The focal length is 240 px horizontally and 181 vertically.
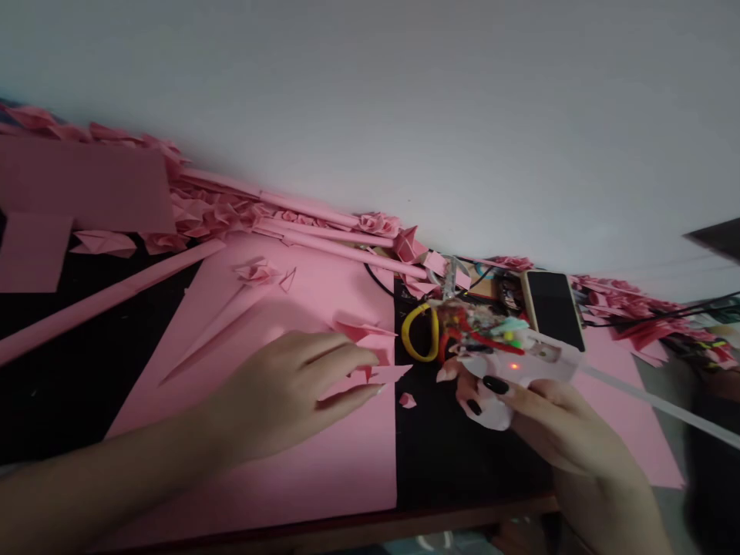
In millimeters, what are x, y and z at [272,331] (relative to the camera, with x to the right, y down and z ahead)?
(-93, 68, 227)

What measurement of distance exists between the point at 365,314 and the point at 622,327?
54.1 cm

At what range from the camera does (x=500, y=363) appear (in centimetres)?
18.6

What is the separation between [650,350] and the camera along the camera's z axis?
0.485 metres

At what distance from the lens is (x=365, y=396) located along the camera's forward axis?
167 millimetres

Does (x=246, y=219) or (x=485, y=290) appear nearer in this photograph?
(x=246, y=219)

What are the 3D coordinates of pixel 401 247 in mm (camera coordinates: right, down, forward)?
(42, -55, 333)

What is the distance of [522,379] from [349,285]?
0.198 m

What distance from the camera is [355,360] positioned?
15.5 cm

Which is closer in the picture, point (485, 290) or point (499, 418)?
point (499, 418)

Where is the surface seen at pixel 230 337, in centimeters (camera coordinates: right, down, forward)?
(-12.5, 7.1, 20.9)

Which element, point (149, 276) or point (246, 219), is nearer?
point (149, 276)

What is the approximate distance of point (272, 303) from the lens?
242mm

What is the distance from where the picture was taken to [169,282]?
0.698ft

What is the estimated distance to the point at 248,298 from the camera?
23.3 cm

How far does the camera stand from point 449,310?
19.5 cm

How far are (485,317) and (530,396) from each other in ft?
0.241

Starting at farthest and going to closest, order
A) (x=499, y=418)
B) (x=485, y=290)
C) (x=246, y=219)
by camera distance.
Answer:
1. (x=485, y=290)
2. (x=246, y=219)
3. (x=499, y=418)

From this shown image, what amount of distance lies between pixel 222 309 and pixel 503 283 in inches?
16.57

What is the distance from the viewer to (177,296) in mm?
210

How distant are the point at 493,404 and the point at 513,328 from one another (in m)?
0.087

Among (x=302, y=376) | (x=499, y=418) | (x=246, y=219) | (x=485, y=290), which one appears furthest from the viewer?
(x=485, y=290)

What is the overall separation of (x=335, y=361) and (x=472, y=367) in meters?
0.123
